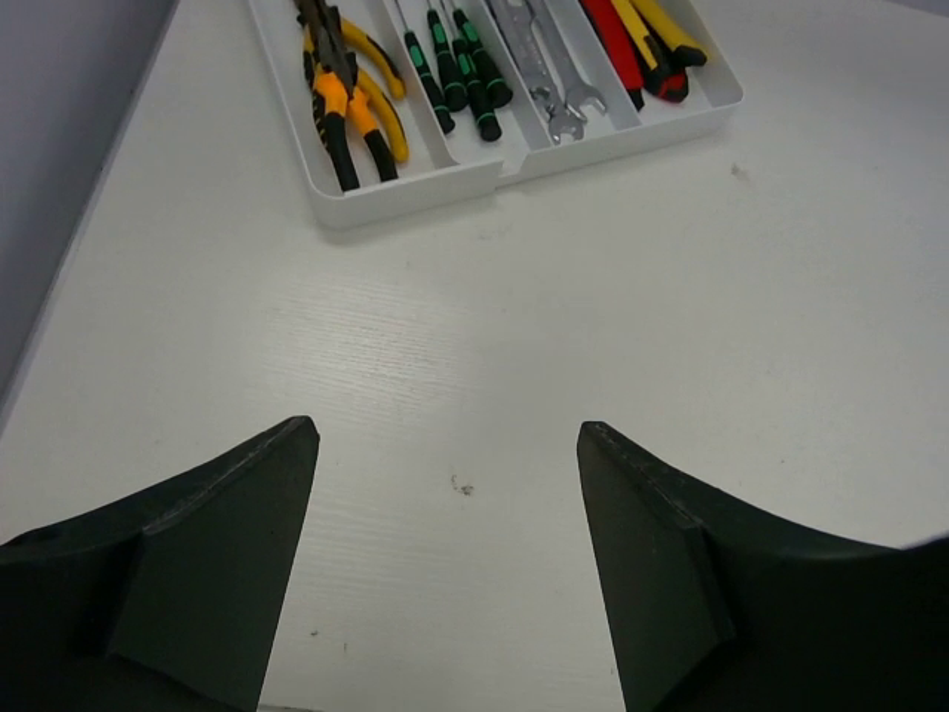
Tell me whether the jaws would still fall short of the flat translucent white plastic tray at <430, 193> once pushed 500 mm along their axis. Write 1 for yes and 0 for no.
0
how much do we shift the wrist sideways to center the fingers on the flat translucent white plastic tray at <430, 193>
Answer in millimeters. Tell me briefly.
23 mm to the left, more or less.
